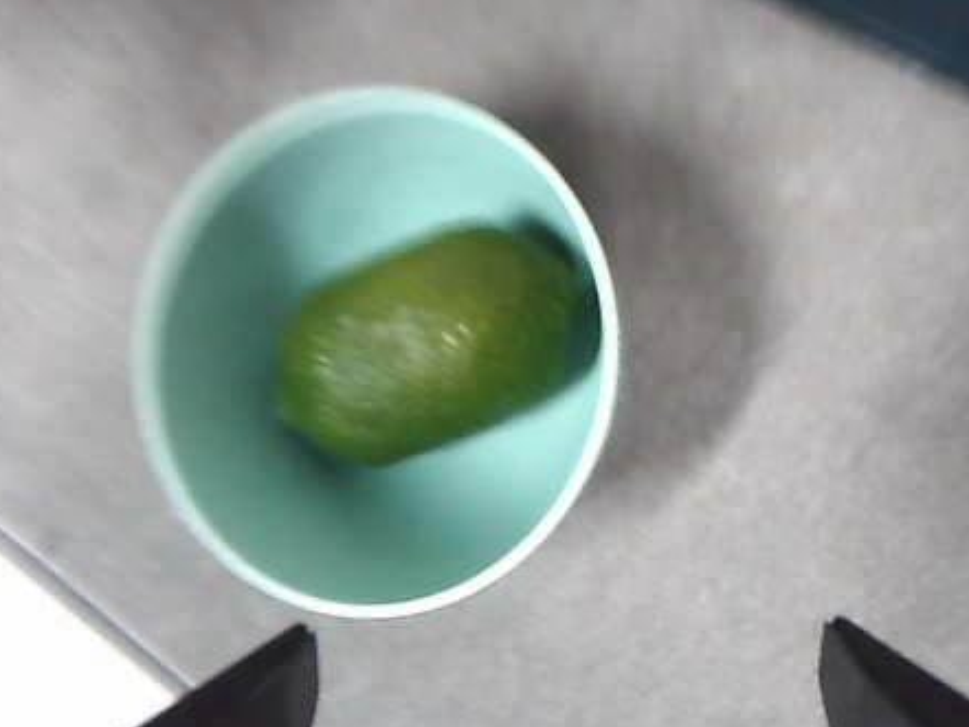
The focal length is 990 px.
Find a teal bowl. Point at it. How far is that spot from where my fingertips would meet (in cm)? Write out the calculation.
Where the fingertips would meet: pixel (572, 654), depth ~ 12.3 cm
Teal bowl: pixel (350, 172), depth ~ 25.0 cm
Forward = object depth - fingertip depth = 25.0 - 12.3 = 12.7 cm
Right of the fingertips ~ -5.5 cm
Down from the fingertips ~ -9.1 cm
Distance = sqrt(forward**2 + right**2 + down**2) = sqrt(12.7**2 + (-5.5)**2 + (-9.1)**2) = 16.6 cm
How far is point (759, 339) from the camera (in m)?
0.254
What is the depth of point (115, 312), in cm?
31.3
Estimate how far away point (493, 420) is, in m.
0.246
